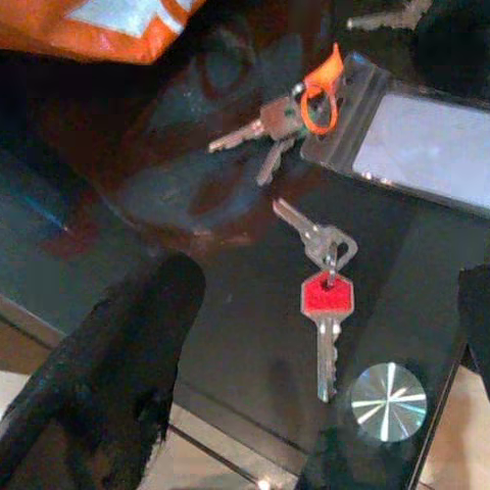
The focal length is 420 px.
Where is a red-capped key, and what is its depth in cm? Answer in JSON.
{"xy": [327, 305], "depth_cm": 17.3}
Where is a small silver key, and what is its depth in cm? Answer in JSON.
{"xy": [319, 237], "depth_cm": 18.8}
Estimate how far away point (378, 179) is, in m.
0.197
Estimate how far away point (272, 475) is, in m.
0.164
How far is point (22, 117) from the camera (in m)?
0.266
